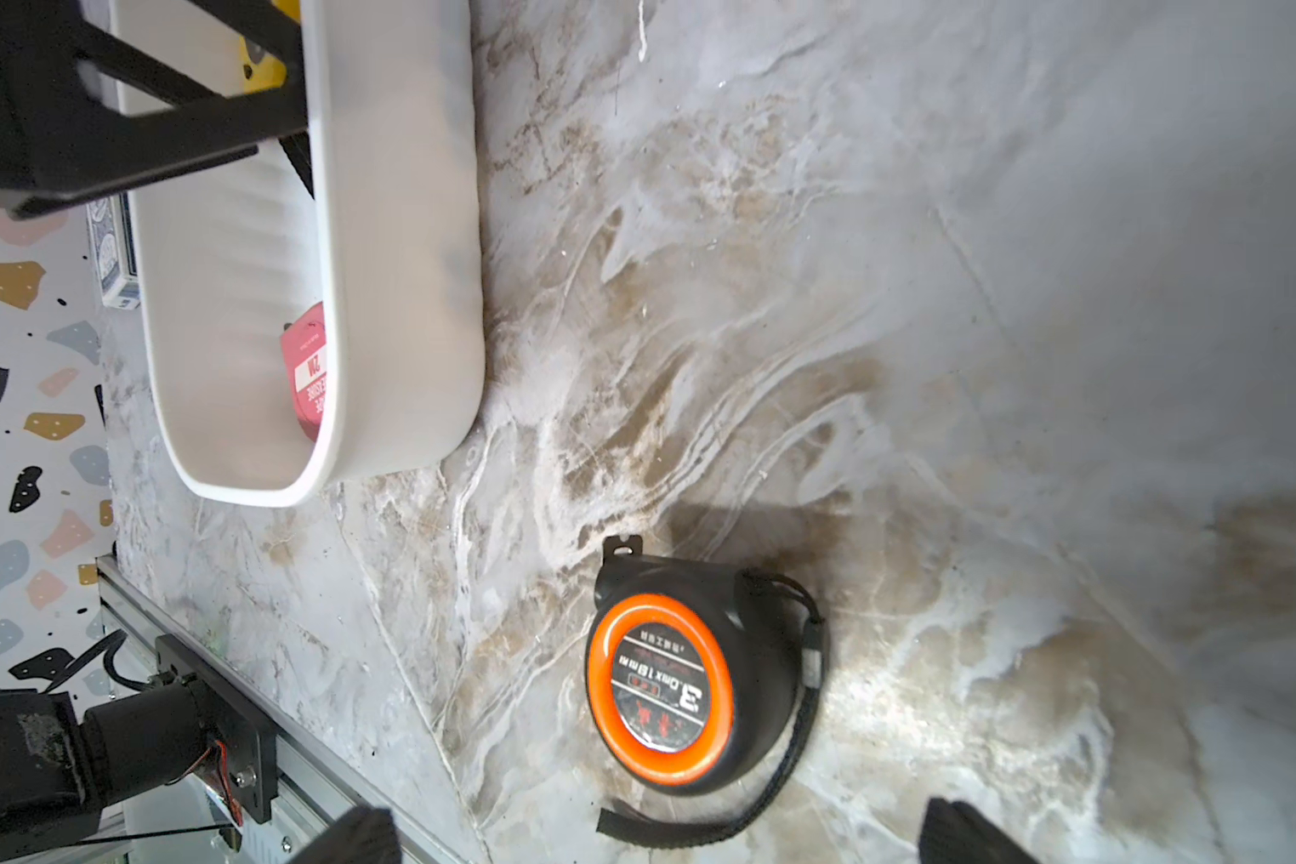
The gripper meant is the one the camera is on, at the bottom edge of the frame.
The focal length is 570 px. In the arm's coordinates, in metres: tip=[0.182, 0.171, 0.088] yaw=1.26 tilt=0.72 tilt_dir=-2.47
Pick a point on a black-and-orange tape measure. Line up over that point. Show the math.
Black-and-orange tape measure: at (679, 689)
Spot straight below the gripper: (819, 693)
Offset right in the picture ≈ -0.024 m
Offset up in the picture ≈ 0.005 m
Picture right, in the arm's axes = (cos(yaw), sin(yaw)) = (cos(1.26), sin(1.26)) = (0.306, 0.952)
Picture up, in the arm's axes = (-sin(yaw), cos(yaw)) = (-0.952, 0.306)
Move = offset right * picture right + offset up * picture up = -0.024 * (0.306, 0.952) + 0.005 * (-0.952, 0.306) = (-0.012, -0.021) m
Goal = tip + move = (0.182, 0.171) + (-0.012, -0.021) = (0.170, 0.150) m
Length of the move = sqrt((-0.012)^2 + (-0.021)^2) = 0.024 m
Already lined up (within 0.02 m)? 0.024 >= 0.02, so no
